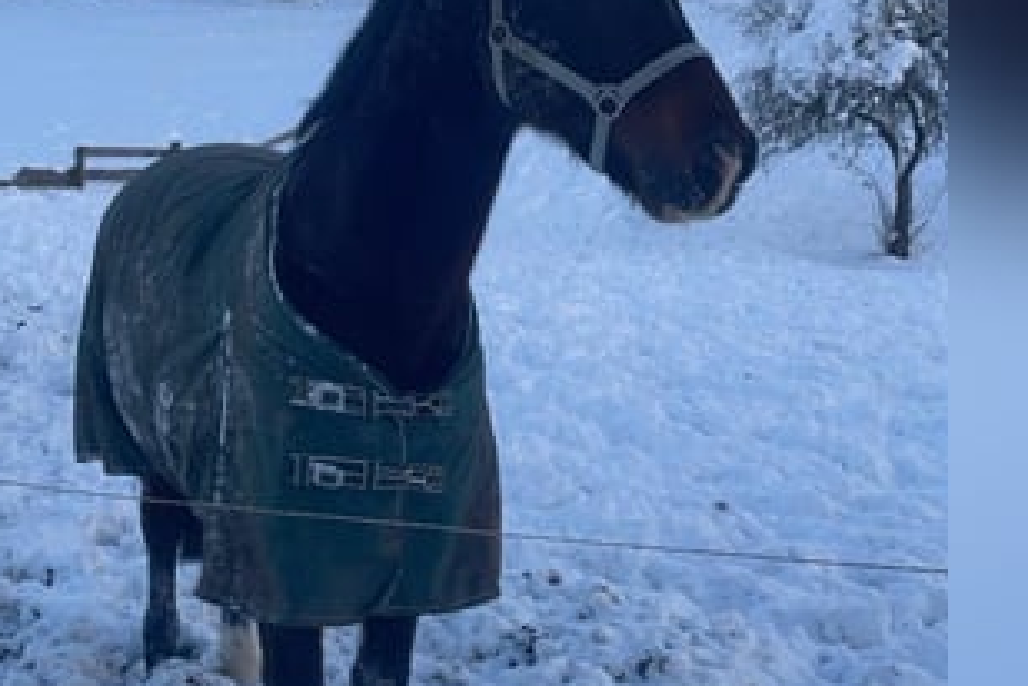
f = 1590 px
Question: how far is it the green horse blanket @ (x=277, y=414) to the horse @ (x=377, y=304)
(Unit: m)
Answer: 0.29 metres.

